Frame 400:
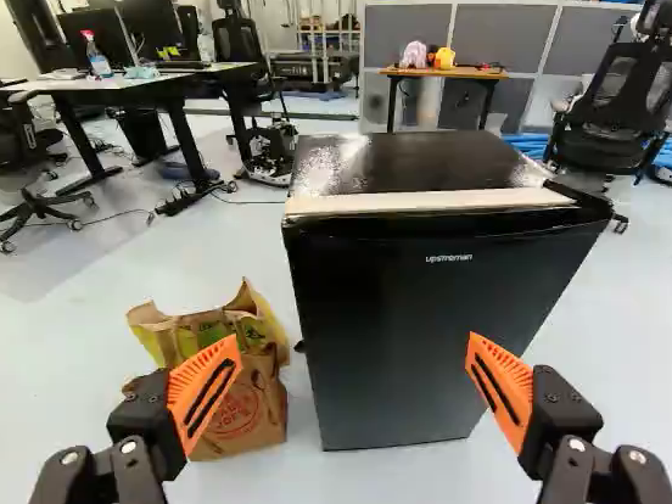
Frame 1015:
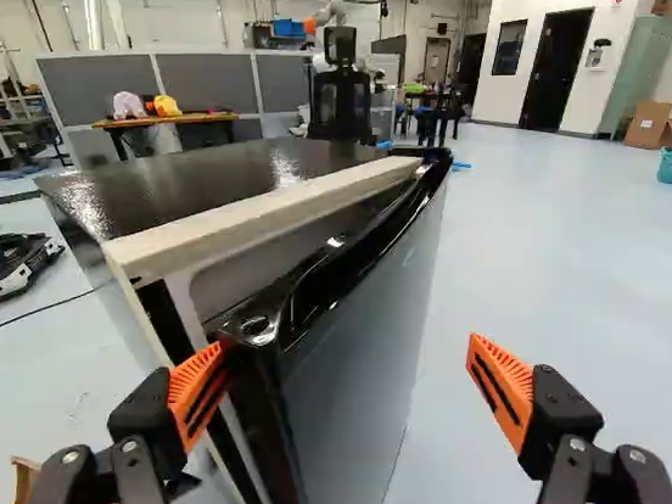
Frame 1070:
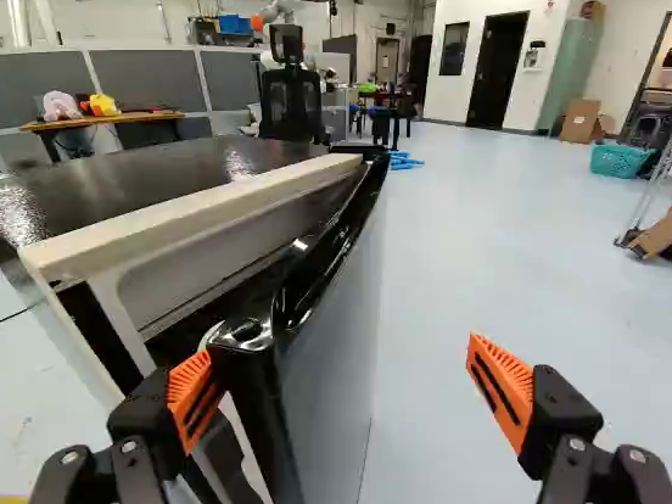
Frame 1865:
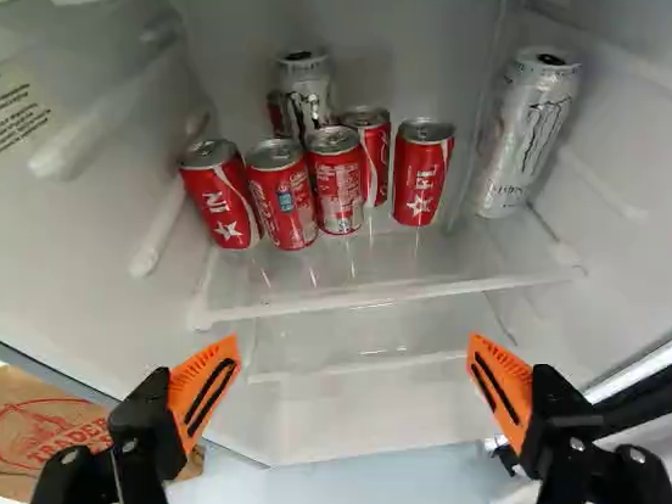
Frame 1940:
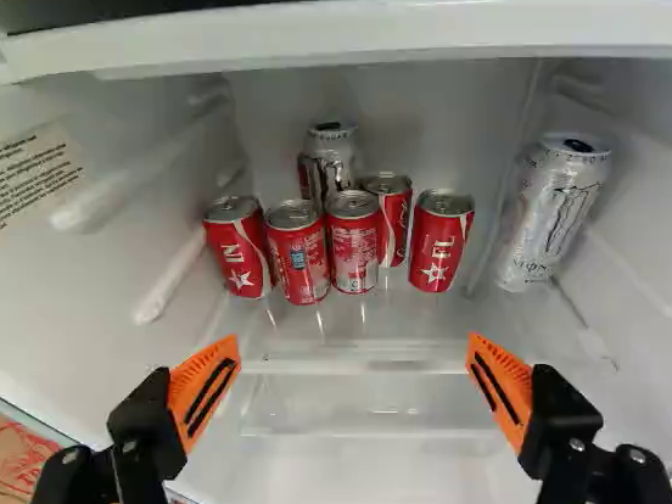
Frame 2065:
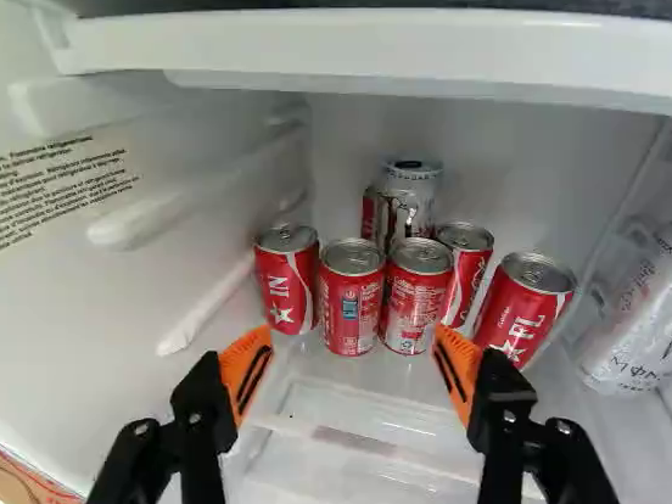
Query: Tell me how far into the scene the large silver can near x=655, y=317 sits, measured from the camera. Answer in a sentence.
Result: The distance between the camera and the large silver can near x=655, y=317 comes out to 19 centimeters.
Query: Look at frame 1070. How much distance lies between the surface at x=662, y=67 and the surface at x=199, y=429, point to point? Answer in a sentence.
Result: In the real scene, the surface at x=662, y=67 and the surface at x=199, y=429 are separated by 765 centimeters, point to point.
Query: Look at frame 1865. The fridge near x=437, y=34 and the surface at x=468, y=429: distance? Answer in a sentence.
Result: The 3D distance between the fridge near x=437, y=34 and the surface at x=468, y=429 comes to 61 centimeters.
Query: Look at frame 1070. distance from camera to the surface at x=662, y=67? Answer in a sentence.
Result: The surface at x=662, y=67 lies at roughly 453 centimeters from the camera.
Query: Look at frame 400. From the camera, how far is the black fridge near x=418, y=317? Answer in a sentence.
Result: The black fridge near x=418, y=317 sits 47 centimeters from the camera.
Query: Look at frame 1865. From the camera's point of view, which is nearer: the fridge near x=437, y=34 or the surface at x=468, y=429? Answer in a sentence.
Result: Comparing the fridge near x=437, y=34 and the surface at x=468, y=429, the smaller distance from the camera belongs to the fridge near x=437, y=34.
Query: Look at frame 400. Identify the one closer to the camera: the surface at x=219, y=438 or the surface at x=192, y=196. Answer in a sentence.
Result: Between the surface at x=219, y=438 and the surface at x=192, y=196, the one closer to the camera is the surface at x=219, y=438.
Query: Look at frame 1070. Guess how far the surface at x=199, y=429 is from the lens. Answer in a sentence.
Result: Relative to the camera, the surface at x=199, y=429 sits at a depth of 13 centimeters.
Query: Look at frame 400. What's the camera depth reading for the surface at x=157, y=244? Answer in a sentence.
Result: Measured from the camera, the surface at x=157, y=244 is 175 centimeters away.
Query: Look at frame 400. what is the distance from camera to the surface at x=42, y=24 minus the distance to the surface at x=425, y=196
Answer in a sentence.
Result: From the viewpoint, the surface at x=42, y=24 is farther than the surface at x=425, y=196 by approximately 265 centimeters.
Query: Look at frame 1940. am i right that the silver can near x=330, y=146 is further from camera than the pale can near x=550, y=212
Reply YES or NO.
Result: YES
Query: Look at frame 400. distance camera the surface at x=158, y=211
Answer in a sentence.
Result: The distance between the lens and the surface at x=158, y=211 is 200 centimeters.
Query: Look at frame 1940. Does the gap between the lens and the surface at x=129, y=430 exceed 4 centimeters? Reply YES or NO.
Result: YES
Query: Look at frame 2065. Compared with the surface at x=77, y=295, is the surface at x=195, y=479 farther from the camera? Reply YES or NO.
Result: NO
